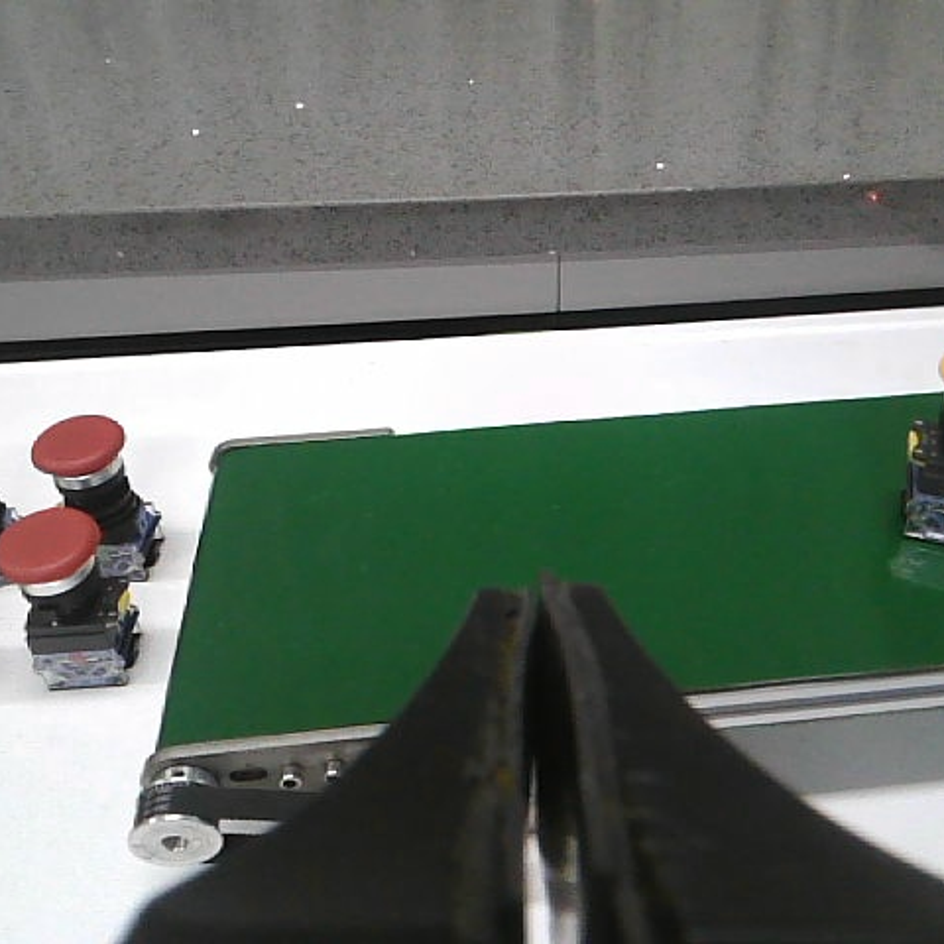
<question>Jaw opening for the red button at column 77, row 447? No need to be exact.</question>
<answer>4 cm</answer>
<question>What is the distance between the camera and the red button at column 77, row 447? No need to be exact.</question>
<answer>41 cm</answer>
